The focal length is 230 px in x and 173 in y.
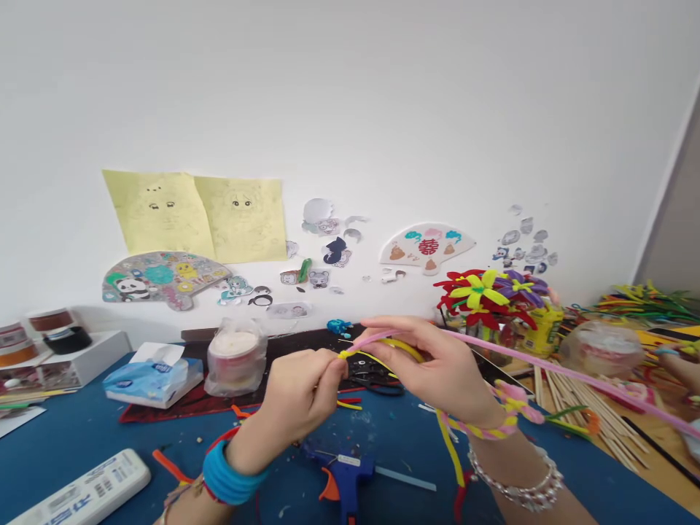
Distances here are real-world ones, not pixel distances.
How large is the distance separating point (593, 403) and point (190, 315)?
3.184 ft

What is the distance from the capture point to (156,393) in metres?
0.372

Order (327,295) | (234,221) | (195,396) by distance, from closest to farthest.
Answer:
(195,396), (234,221), (327,295)

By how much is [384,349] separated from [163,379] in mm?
469

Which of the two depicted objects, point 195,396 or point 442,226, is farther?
point 442,226

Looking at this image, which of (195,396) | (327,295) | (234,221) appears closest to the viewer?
(195,396)

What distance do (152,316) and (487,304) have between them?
888mm

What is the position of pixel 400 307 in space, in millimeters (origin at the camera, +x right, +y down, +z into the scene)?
(165, 204, 793)

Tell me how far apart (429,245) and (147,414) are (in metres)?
0.856

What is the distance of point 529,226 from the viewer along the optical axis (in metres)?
0.891

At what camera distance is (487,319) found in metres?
0.545

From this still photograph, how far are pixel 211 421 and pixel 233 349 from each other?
0.162m

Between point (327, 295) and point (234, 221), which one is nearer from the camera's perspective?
point (234, 221)

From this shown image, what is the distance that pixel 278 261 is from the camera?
0.663 metres

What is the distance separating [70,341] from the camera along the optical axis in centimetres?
48.3

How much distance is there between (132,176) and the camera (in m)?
0.515

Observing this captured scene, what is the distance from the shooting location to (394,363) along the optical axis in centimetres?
18.6

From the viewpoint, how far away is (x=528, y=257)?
0.923 meters

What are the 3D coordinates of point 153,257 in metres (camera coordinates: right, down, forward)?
(-0.532, -0.017, 0.572)

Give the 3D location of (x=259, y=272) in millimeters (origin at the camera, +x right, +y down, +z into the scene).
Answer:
(-269, 40, 657)

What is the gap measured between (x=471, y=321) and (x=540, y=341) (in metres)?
0.270

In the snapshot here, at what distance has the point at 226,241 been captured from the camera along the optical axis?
23.96 inches
